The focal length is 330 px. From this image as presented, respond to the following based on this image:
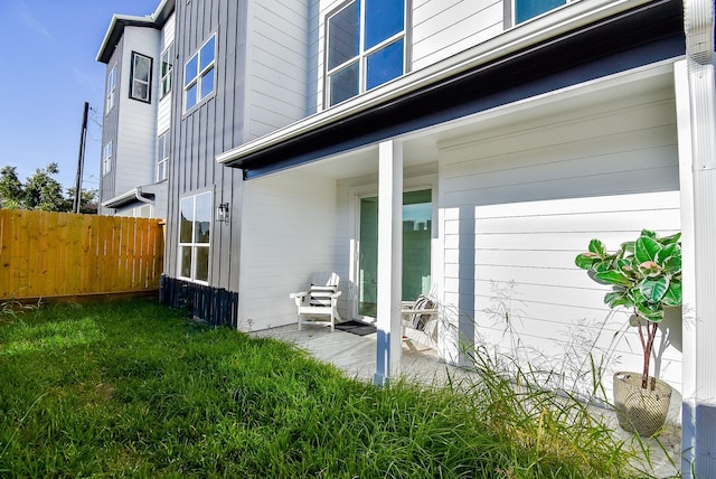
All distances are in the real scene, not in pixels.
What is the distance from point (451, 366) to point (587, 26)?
3255 millimetres

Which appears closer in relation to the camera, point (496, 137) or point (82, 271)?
point (496, 137)

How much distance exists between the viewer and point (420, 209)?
193 inches

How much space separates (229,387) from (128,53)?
525 inches

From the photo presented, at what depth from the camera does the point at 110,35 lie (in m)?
12.0

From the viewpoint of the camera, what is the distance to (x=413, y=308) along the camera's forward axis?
4320mm

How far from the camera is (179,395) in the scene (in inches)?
108

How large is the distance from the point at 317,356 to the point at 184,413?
165cm

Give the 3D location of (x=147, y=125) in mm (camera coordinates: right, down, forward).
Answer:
(-7711, -4152, 12039)

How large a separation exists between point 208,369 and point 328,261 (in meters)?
3.06

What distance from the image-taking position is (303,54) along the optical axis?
234 inches

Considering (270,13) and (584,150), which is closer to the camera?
(584,150)

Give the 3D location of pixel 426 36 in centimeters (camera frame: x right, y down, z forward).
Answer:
(87, -258, 418)

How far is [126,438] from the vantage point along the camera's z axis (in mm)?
2271

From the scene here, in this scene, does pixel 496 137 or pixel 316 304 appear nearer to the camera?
pixel 496 137

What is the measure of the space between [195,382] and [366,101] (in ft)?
9.98

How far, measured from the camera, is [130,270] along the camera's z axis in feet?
24.4

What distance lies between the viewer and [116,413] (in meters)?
2.53

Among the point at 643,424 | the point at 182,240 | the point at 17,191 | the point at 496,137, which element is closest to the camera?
the point at 643,424

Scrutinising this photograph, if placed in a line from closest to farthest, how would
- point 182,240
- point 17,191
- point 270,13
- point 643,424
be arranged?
point 643,424, point 270,13, point 182,240, point 17,191

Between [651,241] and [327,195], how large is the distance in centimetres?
462

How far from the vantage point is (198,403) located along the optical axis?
2.65m

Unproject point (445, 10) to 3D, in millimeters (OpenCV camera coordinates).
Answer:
(1068, -2782, 4004)
